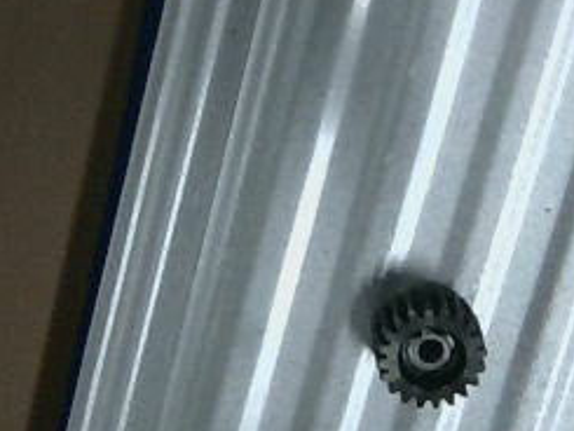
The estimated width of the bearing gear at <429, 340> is 20 mm.
